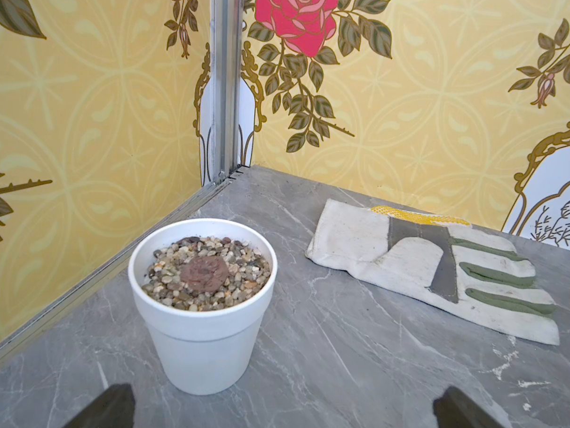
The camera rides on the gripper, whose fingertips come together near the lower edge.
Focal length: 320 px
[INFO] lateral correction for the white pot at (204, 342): left
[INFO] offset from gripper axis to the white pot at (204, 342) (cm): left: 4, down: 5
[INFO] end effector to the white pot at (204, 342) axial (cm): 7
